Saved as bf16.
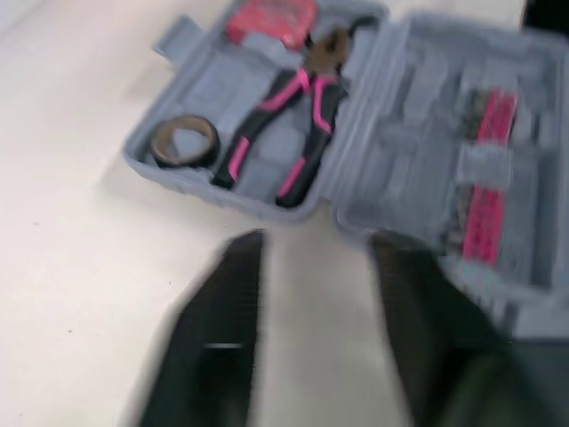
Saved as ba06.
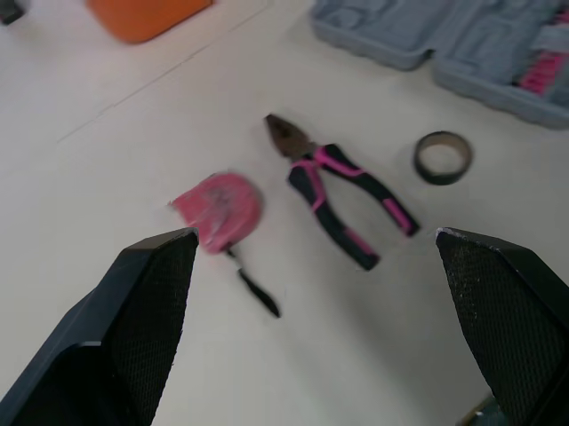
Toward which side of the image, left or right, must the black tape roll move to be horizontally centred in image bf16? right
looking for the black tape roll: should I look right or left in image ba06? right
